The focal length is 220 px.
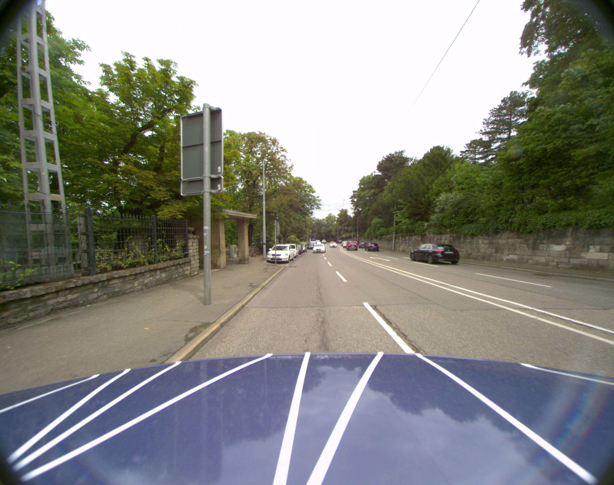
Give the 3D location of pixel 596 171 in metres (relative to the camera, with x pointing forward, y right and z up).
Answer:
(9.13, 12.21, 3.09)

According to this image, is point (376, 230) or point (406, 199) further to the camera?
point (376, 230)

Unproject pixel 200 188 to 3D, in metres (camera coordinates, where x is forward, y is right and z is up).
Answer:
(4.98, -2.48, 1.30)

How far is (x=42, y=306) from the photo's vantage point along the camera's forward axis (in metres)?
3.93

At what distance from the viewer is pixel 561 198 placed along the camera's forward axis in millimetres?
11644

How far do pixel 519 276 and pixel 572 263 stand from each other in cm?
195

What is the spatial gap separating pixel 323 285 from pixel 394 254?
76.8 feet

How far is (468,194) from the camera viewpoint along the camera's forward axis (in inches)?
654

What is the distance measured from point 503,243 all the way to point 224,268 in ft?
56.5

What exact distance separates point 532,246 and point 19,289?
757 inches

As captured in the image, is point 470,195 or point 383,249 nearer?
point 470,195

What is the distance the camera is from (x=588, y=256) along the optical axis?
31.2 feet

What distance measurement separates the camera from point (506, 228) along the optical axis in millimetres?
13291

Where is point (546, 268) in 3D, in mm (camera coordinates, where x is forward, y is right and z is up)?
(11154, 12343, -1244)

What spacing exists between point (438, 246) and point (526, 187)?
967cm

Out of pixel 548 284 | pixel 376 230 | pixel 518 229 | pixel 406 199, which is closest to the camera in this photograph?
pixel 548 284

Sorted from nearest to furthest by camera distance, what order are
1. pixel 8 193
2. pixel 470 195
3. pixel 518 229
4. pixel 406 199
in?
pixel 8 193, pixel 518 229, pixel 470 195, pixel 406 199

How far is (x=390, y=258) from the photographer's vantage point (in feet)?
80.4

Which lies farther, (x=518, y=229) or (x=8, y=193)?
(x=518, y=229)

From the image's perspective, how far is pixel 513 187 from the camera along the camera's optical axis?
12.5 meters

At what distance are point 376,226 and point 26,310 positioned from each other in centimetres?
4483

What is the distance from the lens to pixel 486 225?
1474 cm

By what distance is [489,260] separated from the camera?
1475cm
